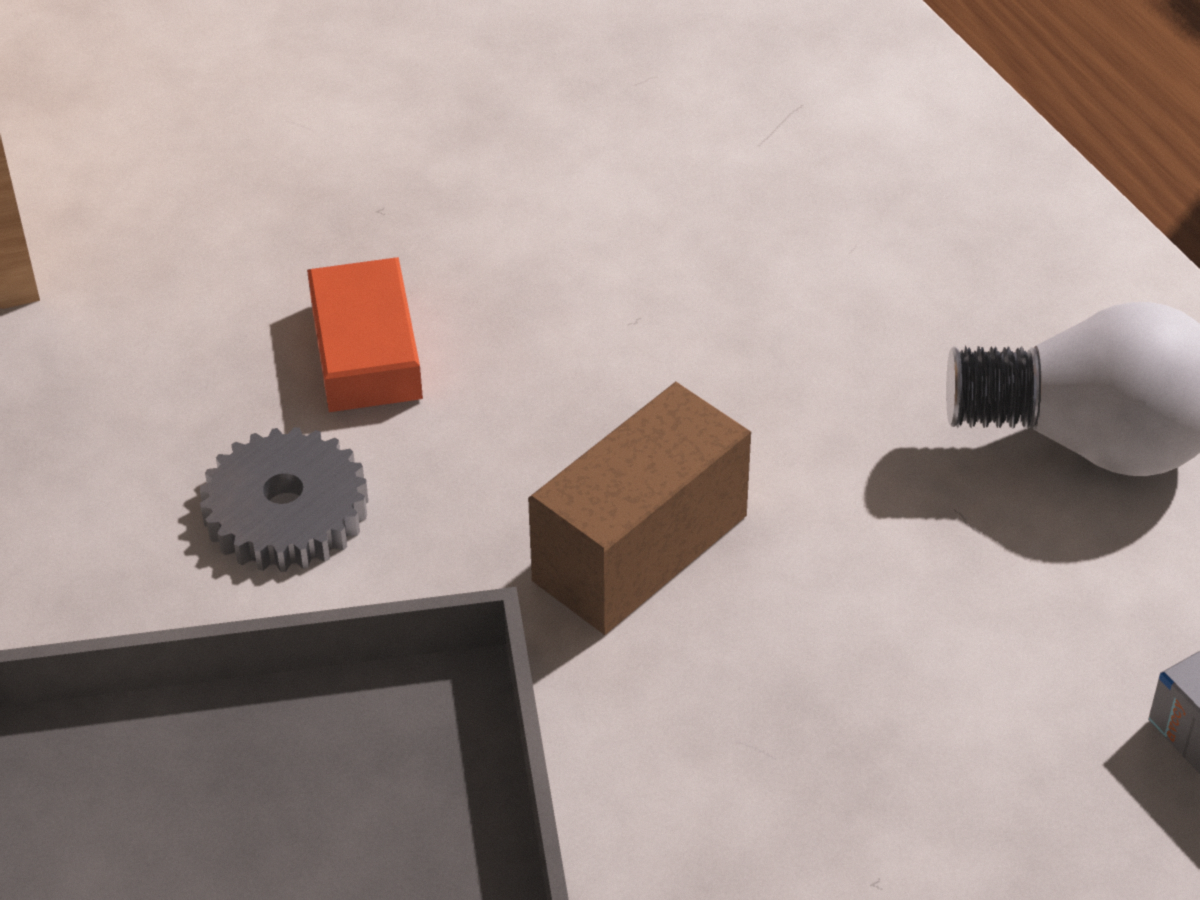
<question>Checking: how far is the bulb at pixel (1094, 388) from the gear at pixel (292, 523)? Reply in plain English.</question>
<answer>Straight-line distance, the bulb at pixel (1094, 388) to the gear at pixel (292, 523): 245 millimetres.</answer>
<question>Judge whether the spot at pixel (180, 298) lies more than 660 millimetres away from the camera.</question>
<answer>Yes.</answer>
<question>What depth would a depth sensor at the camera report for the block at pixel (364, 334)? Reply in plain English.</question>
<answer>The block at pixel (364, 334) sits 818 millimetres from the camera.</answer>
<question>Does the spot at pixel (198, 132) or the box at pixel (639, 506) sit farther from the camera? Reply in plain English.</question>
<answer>Measured from the camera, the farther of the spot at pixel (198, 132) and the box at pixel (639, 506) is the spot at pixel (198, 132).</answer>
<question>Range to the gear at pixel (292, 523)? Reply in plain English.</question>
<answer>The distance from the camera to the gear at pixel (292, 523) is 776 millimetres.</answer>
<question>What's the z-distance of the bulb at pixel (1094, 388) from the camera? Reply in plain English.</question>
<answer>The bulb at pixel (1094, 388) sits 767 millimetres from the camera.</answer>
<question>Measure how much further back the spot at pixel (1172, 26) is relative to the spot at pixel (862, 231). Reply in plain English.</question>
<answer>The spot at pixel (1172, 26) is more remote from the camera than the spot at pixel (862, 231) by 1322 millimetres.</answer>
